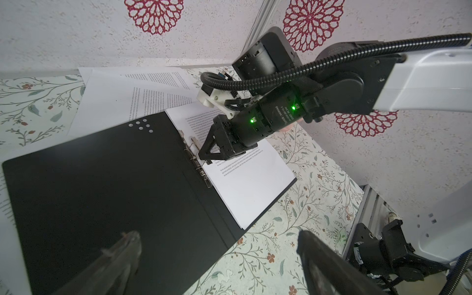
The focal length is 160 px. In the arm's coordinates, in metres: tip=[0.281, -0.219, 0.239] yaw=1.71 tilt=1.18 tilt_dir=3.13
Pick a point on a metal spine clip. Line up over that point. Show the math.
Metal spine clip: pixel (209, 184)
Where the gripper would land: (169, 273)
Offset right in the image ~ 0.058 m
Offset up in the image ~ 0.155 m
Image right, in the arm's axes = (cos(yaw), sin(yaw)) = (cos(1.71), sin(1.71)) = (-0.139, 0.990)
Image up, in the arm's axes = (-sin(yaw), cos(yaw)) = (-0.990, -0.139)
Move = offset right * image right + offset up * image up = 0.058 * (-0.139, 0.990) + 0.155 * (-0.990, -0.139) = (-0.162, 0.036) m
Goal = tip + move = (0.281, -0.219) + (-0.162, 0.036) = (0.119, -0.183) m
Length of the move = sqrt((-0.162)**2 + 0.036**2) = 0.166 m
Lined up already (within 0.02 m)? 0.166 >= 0.02, so no
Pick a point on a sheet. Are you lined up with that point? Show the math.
Sheet: pixel (251, 178)
Where the gripper would land: (169, 273)
Offset right in the image ~ 0.173 m
Offset up in the image ~ 0.191 m
Image right, in the arm's axes = (cos(yaw), sin(yaw)) = (cos(1.71), sin(1.71)) = (-0.139, 0.990)
Image up, in the arm's axes = (-sin(yaw), cos(yaw)) = (-0.990, -0.139)
Move = offset right * image right + offset up * image up = 0.173 * (-0.139, 0.990) + 0.191 * (-0.990, -0.139) = (-0.213, 0.145) m
Goal = tip + move = (0.281, -0.219) + (-0.213, 0.145) = (0.068, -0.074) m
Length of the move = sqrt((-0.213)**2 + 0.145**2) = 0.258 m
Lined up (within 0.02 m)? 0.258 >= 0.02, so no
